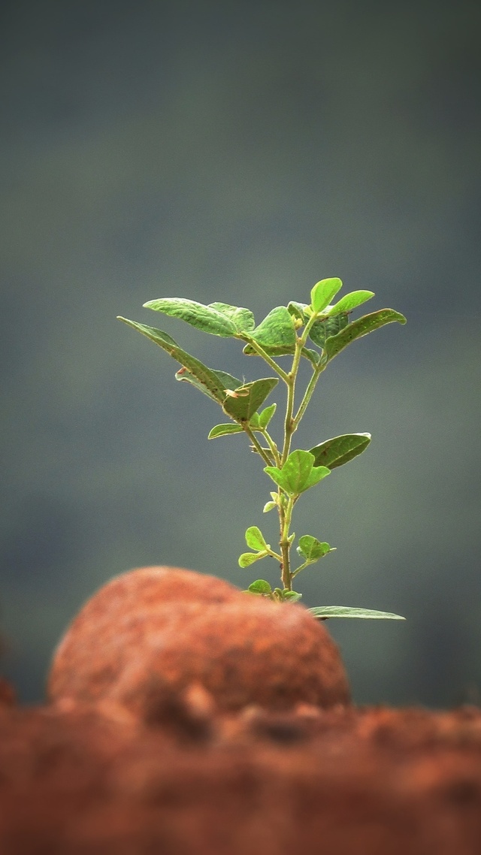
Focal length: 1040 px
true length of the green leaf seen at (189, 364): 48 mm.
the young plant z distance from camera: 398 mm.
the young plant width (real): 113 mm.
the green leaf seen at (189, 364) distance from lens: 368 mm.
